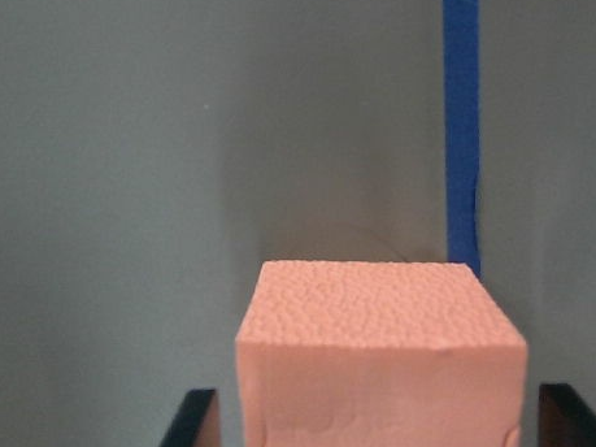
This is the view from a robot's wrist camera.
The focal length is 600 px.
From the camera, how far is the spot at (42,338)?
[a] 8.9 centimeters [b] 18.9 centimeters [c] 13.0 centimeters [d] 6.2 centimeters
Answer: [b]
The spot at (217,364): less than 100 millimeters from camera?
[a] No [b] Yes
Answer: [a]
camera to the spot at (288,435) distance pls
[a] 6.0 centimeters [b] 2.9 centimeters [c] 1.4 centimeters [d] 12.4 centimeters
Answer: [d]
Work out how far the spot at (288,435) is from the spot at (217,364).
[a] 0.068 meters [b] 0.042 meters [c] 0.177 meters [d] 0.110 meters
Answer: [a]
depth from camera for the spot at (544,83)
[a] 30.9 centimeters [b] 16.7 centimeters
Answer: [b]
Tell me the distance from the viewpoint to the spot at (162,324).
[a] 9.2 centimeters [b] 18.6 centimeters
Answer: [b]
